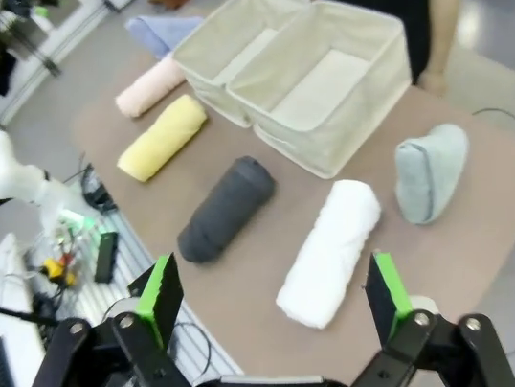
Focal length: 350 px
Can I get the width of the white roll at [331, 251] in m? Return JSON.
Answer:
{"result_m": 0.082}
Report the longest visible dimension of the white roll at [331, 251]. Give it in m. Return JSON.
Answer:
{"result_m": 0.219}
If I'm looking through this camera, how far away is the white roll at [331, 251] in m? Return JSON.
Answer:
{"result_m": 0.468}
